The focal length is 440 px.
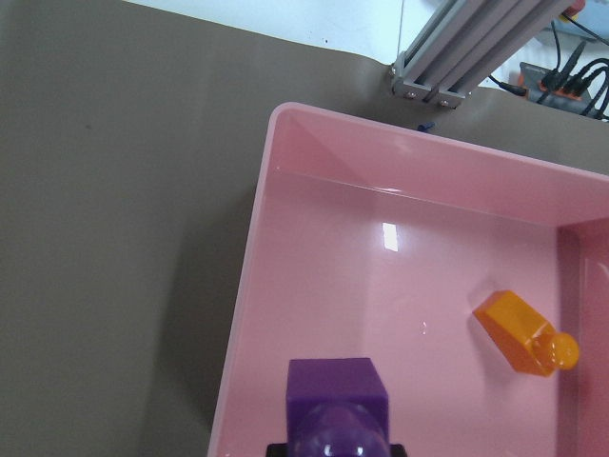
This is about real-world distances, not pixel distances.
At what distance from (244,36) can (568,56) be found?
0.447m

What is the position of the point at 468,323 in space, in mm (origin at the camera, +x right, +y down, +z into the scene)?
(138, 77, 372)

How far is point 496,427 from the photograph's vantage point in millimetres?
360

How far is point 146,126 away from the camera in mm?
356

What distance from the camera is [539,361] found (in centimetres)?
33.5

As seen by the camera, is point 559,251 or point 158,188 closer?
point 158,188

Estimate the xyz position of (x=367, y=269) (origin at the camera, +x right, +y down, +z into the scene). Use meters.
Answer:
(0.052, 0.032, 0.365)

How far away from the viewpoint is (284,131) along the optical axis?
301 millimetres

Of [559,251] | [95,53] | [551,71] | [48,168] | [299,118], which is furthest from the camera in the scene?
[551,71]

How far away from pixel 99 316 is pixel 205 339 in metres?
0.078

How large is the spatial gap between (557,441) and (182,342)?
0.318 m

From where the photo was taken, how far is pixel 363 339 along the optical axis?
0.354 meters

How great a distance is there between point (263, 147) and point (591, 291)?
0.315m

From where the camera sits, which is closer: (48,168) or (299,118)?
(299,118)

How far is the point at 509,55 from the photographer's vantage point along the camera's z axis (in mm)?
326

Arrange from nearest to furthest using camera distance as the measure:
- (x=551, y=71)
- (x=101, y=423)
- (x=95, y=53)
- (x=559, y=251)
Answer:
(x=101, y=423) → (x=95, y=53) → (x=559, y=251) → (x=551, y=71)

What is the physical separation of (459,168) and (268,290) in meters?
0.169

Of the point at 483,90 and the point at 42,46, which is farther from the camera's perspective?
the point at 483,90

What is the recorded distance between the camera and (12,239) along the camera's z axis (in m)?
0.324

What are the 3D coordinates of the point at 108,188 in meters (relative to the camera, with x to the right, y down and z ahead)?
(-0.152, -0.033, 0.342)

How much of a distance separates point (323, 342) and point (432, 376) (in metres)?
0.095

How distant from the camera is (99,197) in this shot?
34.0cm

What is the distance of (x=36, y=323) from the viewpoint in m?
0.317
